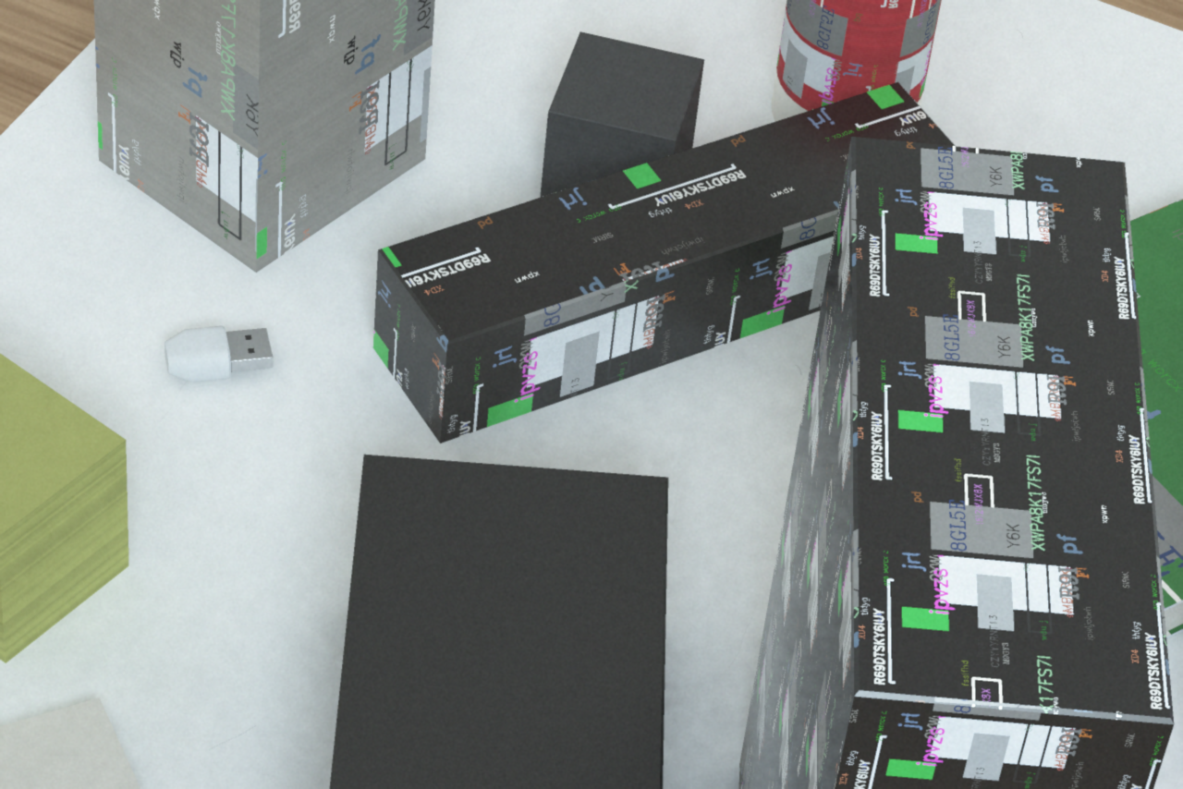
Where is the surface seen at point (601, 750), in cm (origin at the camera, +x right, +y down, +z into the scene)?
(0.2, 8.4, 81.5)

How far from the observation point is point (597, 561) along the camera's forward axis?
856 mm

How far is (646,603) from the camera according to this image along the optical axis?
84.8cm

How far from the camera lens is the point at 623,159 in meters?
1.008

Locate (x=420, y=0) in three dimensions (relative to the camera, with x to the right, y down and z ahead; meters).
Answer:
(-0.049, -0.112, 0.989)

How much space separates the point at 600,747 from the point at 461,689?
0.120 ft

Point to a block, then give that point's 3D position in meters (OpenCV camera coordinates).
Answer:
(618, 110), at (0.008, -0.082, 1.005)

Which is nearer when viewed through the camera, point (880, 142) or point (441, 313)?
point (880, 142)

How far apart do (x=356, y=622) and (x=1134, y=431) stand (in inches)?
9.09

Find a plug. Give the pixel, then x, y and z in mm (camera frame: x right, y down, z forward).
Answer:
(216,353), at (-104, -11, 963)

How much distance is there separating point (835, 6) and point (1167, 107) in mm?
131

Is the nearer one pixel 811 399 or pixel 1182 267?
pixel 811 399

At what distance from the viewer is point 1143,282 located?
1.006 metres

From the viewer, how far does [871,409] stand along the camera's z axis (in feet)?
2.225

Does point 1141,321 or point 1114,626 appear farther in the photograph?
point 1141,321

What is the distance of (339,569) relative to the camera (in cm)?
92.5

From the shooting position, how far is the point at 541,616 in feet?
2.763

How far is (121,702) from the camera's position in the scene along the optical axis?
888 millimetres

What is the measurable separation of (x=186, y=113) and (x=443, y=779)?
0.257m
